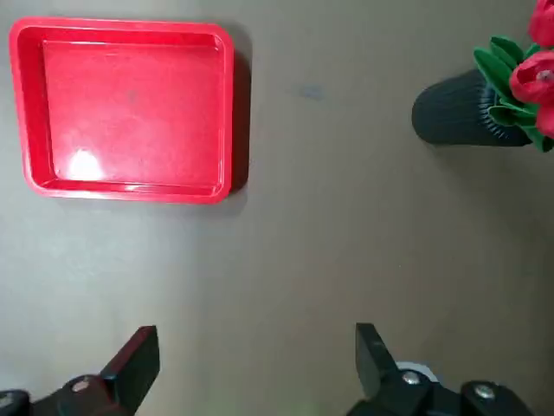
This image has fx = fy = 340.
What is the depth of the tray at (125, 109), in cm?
50.2
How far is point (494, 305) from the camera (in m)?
0.581
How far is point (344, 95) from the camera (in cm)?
52.1
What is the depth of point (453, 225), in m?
0.556
